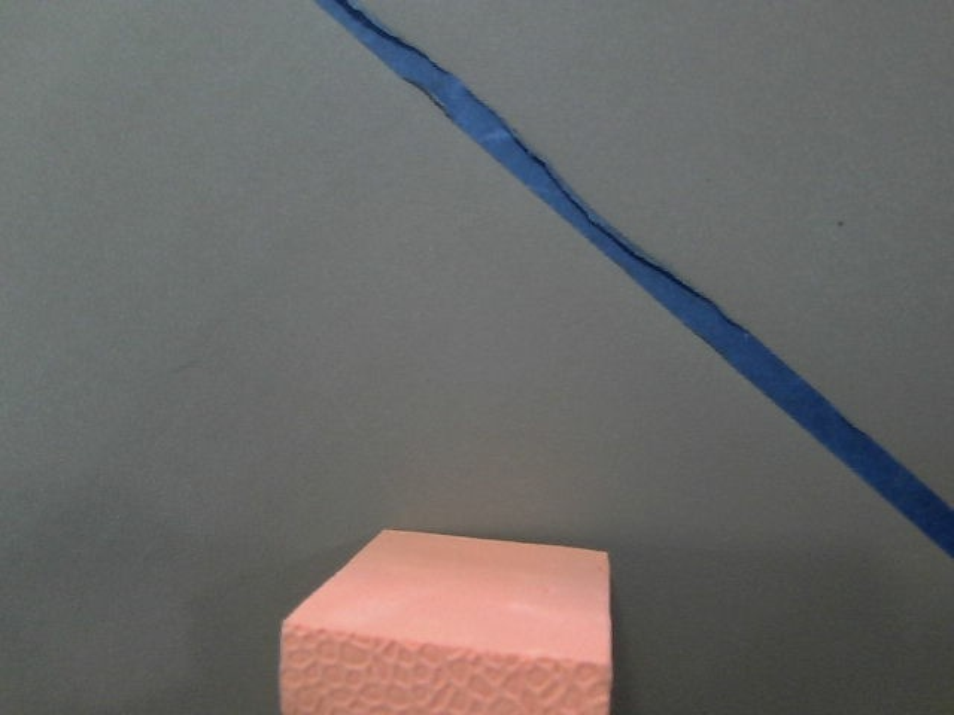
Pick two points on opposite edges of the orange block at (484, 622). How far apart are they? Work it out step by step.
True size ≈ 6.2 cm
Edges: (283, 622), (608, 622)
Size in the image = 608 − 283 = 325 px
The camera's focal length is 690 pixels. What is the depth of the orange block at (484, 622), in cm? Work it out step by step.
Depth = focal length × true size / size in the image = 690 × 6.2 / 325 = 13.2 cm
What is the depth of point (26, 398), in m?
0.188
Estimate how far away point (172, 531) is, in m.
0.187
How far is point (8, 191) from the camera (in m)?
0.189
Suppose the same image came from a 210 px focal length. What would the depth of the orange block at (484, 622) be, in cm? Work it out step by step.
Depth = focal length × true size / size in the image = 210 × 6.2 / 325 = 4.0 cm
